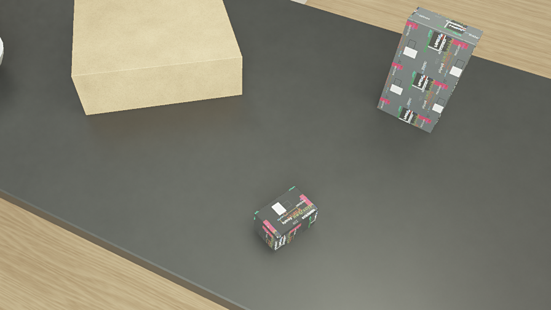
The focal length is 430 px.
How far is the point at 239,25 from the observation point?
0.843 m

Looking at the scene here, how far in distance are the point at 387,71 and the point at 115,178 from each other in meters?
0.501

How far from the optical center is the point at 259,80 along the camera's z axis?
743mm

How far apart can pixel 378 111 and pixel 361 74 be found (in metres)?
0.094

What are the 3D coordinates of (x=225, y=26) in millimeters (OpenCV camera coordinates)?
(-82, -210, 703)

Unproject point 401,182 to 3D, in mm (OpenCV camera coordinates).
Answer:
(182, 40, 620)

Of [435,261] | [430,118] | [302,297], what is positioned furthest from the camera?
[430,118]

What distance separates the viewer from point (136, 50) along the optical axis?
2.131 feet

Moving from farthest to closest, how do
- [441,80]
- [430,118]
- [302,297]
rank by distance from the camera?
[430,118] > [441,80] > [302,297]

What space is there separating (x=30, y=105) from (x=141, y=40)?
200 millimetres

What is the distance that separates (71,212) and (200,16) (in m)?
0.374

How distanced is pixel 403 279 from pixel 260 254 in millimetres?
177

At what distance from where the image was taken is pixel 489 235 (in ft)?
1.881

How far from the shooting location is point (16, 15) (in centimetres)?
81.7

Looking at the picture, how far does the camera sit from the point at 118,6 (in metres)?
0.720

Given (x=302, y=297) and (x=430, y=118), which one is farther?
(x=430, y=118)

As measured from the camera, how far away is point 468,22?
224.8 centimetres

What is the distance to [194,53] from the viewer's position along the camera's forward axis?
654 millimetres

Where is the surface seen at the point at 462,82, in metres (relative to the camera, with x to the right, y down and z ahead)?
(0.337, -0.131, 0.776)

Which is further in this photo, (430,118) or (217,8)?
(217,8)

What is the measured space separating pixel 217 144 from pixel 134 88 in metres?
0.152

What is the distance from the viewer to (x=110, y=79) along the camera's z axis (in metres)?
0.625
